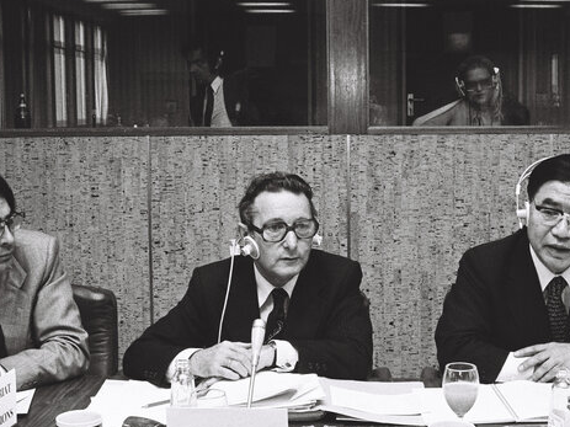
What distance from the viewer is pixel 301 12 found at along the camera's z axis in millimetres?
3753

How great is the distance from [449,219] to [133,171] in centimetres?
128

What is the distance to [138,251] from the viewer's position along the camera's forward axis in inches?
139

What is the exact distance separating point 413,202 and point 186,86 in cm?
126

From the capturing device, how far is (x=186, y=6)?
4285 mm

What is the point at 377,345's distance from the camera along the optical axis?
344cm

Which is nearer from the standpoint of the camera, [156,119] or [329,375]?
[329,375]

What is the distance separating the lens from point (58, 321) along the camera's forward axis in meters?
2.48

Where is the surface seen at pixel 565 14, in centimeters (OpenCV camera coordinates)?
(138, -98, 412)

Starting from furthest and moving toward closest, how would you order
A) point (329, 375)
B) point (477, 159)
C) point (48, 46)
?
point (48, 46) → point (477, 159) → point (329, 375)

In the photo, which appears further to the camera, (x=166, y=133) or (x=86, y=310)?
(x=166, y=133)

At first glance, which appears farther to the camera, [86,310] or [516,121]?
[516,121]

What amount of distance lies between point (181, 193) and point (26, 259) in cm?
99

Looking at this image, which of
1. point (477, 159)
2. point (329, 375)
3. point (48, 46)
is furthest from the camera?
point (48, 46)

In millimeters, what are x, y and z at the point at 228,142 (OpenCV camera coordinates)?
(-224, -285, 3432)

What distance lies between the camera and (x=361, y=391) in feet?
6.56

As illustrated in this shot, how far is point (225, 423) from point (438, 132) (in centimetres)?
209

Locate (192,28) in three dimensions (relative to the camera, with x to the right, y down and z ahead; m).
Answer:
(-0.45, -0.90, 4.20)

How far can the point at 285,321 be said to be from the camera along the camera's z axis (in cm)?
251

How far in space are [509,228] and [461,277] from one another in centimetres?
84

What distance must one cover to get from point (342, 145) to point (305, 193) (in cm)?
86

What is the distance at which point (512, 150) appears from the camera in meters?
3.32

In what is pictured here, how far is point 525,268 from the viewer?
2.51m
